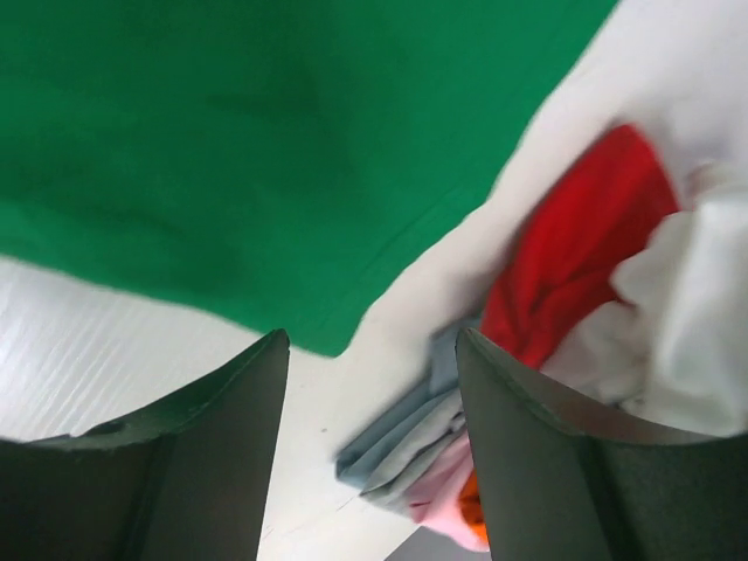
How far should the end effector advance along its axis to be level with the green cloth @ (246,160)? Still 46 millimetres.
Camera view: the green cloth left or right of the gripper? Looks like left.
